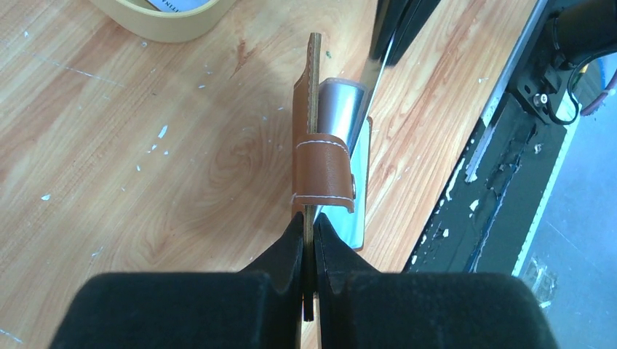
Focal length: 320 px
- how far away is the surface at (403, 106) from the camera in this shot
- 27.0 centimeters
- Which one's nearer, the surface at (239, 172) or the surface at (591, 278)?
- the surface at (239, 172)
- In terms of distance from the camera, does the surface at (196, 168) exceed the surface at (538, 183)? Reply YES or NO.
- NO
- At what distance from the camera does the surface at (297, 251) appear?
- 9.5 centimeters
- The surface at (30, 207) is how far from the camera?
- 16.8 centimeters
